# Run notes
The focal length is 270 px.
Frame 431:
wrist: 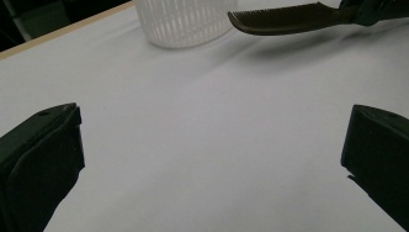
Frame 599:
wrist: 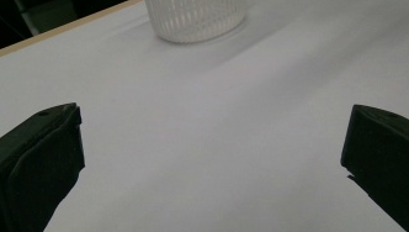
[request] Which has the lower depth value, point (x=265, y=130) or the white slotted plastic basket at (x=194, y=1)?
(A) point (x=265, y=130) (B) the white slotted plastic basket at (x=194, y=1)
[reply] (A) point (x=265, y=130)
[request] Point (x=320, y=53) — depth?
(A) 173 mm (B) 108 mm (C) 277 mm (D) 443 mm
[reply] (C) 277 mm
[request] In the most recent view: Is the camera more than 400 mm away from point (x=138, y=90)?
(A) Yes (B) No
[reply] (B) No
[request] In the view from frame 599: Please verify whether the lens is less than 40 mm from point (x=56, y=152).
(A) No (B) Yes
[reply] (A) No
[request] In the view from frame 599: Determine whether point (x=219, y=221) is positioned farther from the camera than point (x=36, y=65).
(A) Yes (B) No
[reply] (B) No
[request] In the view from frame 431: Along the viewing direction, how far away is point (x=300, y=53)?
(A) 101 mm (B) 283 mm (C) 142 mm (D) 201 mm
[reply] (B) 283 mm
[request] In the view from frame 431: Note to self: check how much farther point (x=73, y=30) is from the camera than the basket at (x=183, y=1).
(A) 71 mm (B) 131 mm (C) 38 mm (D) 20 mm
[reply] (B) 131 mm
